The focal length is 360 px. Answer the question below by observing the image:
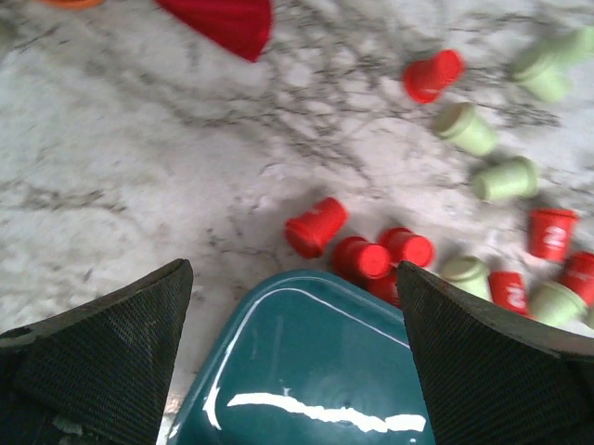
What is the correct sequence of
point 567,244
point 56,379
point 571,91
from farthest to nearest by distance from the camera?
point 571,91, point 567,244, point 56,379

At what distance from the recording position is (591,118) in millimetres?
347

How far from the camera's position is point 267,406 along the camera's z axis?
0.28m

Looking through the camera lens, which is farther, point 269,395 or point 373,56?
point 373,56

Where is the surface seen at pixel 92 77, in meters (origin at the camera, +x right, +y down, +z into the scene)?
(-0.151, -0.108, 0.266)

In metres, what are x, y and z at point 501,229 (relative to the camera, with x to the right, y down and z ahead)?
(0.183, 0.005, 0.322)

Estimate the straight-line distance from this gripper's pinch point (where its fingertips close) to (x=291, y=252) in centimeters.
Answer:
13.7

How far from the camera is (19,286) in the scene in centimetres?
25.0

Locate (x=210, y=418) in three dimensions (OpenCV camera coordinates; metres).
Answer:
(-0.064, 0.144, 0.266)

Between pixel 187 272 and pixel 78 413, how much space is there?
0.07m

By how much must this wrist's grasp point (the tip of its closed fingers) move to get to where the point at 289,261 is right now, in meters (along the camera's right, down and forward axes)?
(0.000, 0.012, 0.136)

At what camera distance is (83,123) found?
0.863 feet

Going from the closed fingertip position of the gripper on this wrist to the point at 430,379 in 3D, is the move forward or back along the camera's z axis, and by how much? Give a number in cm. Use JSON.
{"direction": "back", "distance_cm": 3.8}

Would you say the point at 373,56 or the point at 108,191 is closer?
the point at 108,191

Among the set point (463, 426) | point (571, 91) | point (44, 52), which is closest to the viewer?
point (463, 426)

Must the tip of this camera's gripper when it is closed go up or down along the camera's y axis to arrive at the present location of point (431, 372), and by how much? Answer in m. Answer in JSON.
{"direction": "down", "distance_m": 0.028}

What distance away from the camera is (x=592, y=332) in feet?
1.09

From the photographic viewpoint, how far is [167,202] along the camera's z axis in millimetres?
271

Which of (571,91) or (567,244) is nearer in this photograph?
(567,244)

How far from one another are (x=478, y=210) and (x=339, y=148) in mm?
137

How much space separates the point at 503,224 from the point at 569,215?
0.05 metres

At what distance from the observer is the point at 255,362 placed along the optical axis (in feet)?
0.90

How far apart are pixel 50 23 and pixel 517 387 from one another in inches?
13.54

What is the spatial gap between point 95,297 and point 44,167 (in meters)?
0.10

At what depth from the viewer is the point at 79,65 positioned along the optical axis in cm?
26.5

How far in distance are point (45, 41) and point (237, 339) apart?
260 mm

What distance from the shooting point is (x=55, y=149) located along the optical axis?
25.9cm
